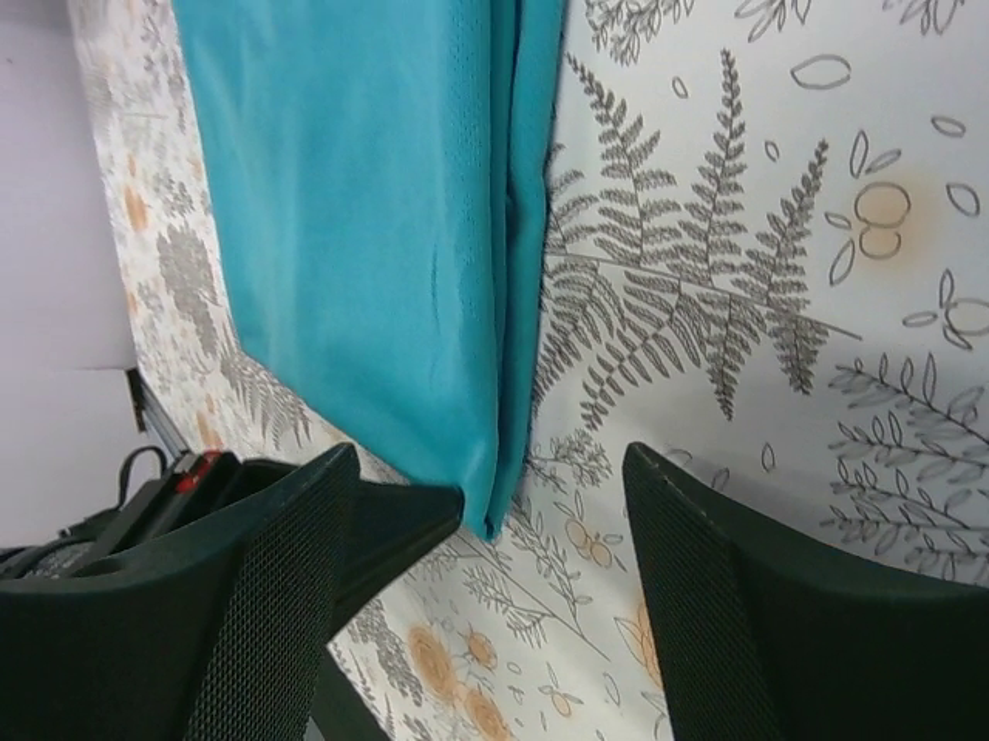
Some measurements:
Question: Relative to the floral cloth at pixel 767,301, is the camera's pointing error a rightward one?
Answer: no

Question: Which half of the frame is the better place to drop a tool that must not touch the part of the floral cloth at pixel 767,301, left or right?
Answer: left

